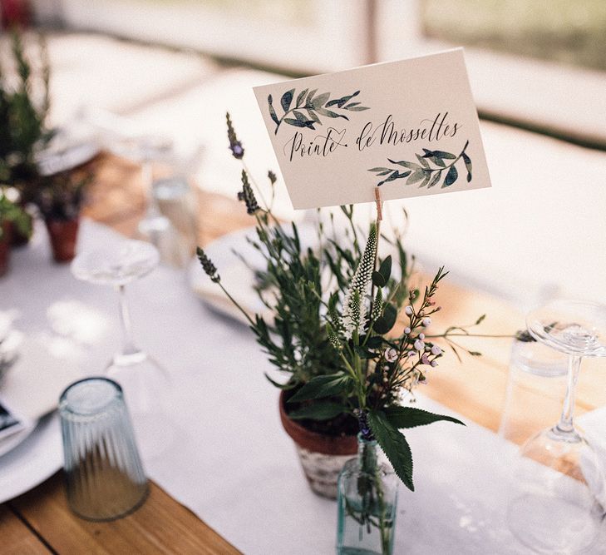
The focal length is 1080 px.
### Need depth of the white plate at [236, 272] from the camera.
The z-distance from the camera to the white plate at [236, 272] is 1210mm.

### Need depth of the ribbed blue glass tumbler from the camera.
The z-distance from the camera to the ribbed blue glass tumbler is 901mm.

### Need depth of the potted plant at [313, 327] from the camera.
The z-distance from the camera to the potted plant at [313, 327] is 864mm.

### Need depth of the terracotta pot at [319, 453] from the camera.
The z-distance from the camera to the terracotta pot at [319, 453] is 881mm.

### Need depth of the place card at [376, 131] from the camera.
The z-distance from the camera to the place card at [376, 131] is 770mm.

### Need depth of the spot at pixel [17, 257] from the camera.
The z-distance from the camera to the spot at pixel [17, 257] is 1355mm.

